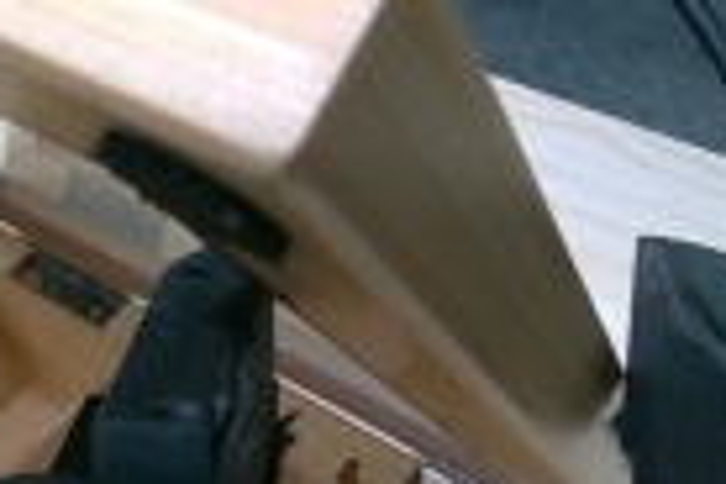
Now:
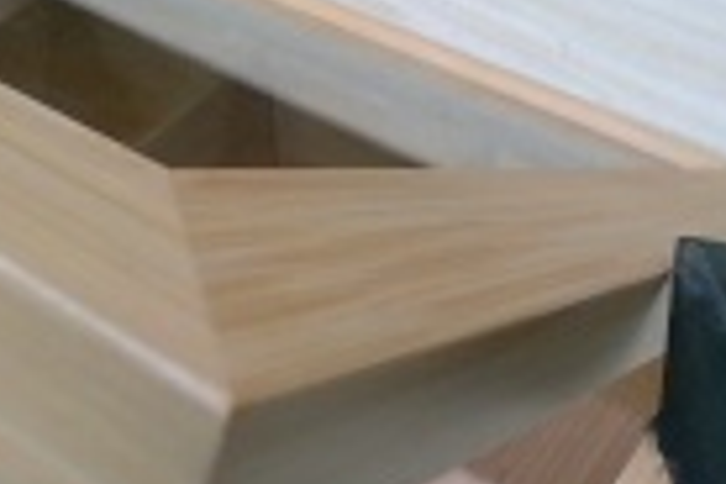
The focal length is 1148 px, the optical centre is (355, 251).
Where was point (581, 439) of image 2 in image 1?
out of view
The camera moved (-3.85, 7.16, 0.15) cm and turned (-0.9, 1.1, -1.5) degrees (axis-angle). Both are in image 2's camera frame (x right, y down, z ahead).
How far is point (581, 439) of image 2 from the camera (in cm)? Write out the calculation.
Match in image 1: out of view, so can't triangulate
Estimated depth ≈ 30.1 cm
